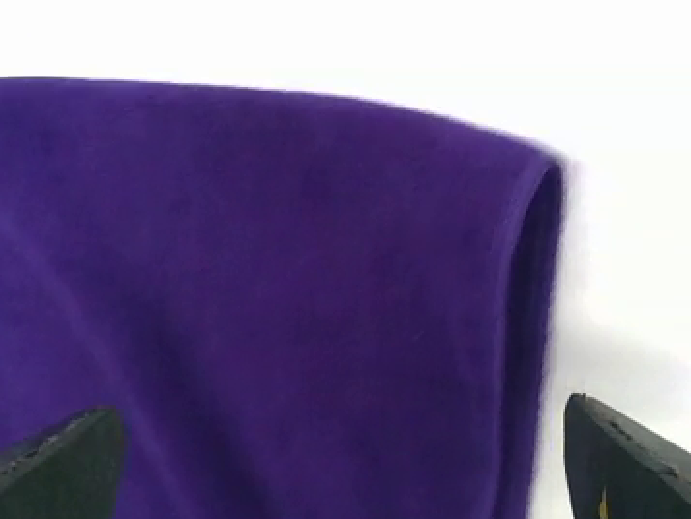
(1) What's the as-the-crow-flies distance from the spot at [262, 434] to the spot at [690, 246] in mm?
Solution: 125
(2) The spot at [595, 105] is how far from the spot at [380, 55] in mm?
Solution: 58
(3) Depth to the spot at [595, 105], please. Use mm.
Solution: 194
(4) What is the distance between the camera and the spot at [690, 246] in mm?
Solution: 189
(5) As seen in the photo, which lies farther from the camera: the spot at [0, 411] or the spot at [322, 353]?
Solution: spot at [0, 411]
(6) At what distance from the camera does the spot at [262, 434] appear in mm?
Solution: 217
(7) camera to the spot at [380, 55] distance pls
Use mm.
Solution: 211
(8) From the spot at [0, 411], how far is the spot at [322, 353] in mm?
Solution: 120
